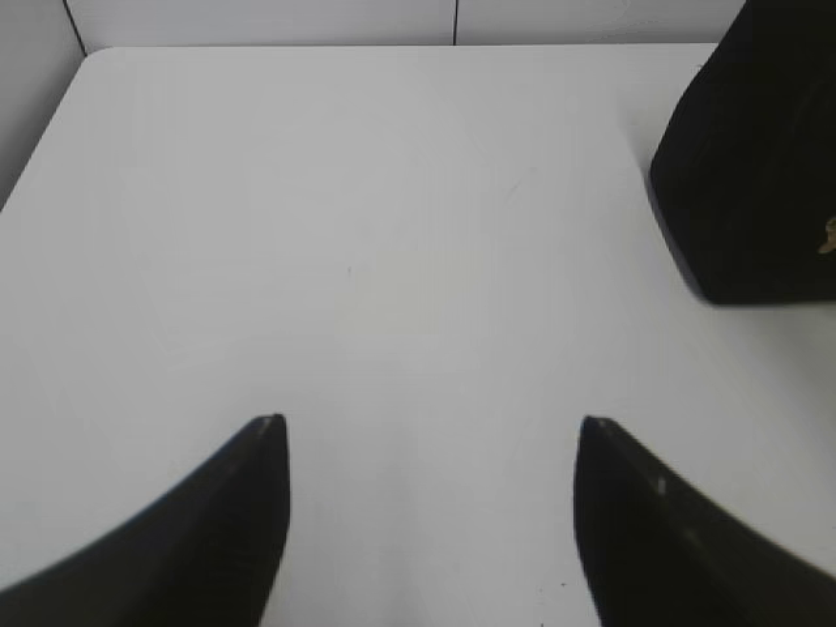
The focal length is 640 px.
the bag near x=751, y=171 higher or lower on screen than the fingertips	higher
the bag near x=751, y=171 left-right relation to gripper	right
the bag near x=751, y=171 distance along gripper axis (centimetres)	29.9
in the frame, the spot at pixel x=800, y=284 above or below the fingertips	above
